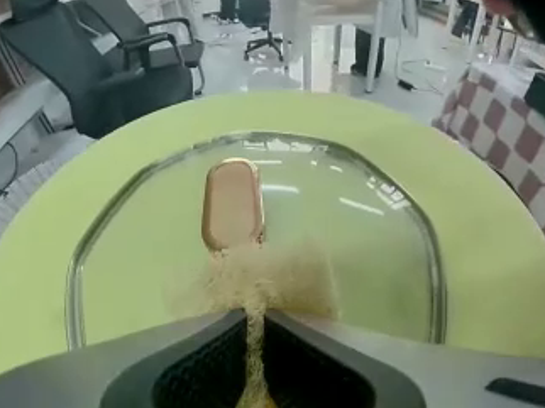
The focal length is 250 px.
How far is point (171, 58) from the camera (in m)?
1.481
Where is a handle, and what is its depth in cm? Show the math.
Position in the image: (232, 207)
Opposite edges: (203, 204), (261, 204)
Apparent size = 261 − 203 = 58 px
True size ≈ 3.4 cm
Depth = focal length × true size / apparent size = 250 × 3.4 / 58 = 14.7 cm
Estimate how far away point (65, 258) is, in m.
0.216
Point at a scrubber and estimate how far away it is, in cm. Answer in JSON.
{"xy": [258, 280], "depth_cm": 10.8}
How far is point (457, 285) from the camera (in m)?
0.161
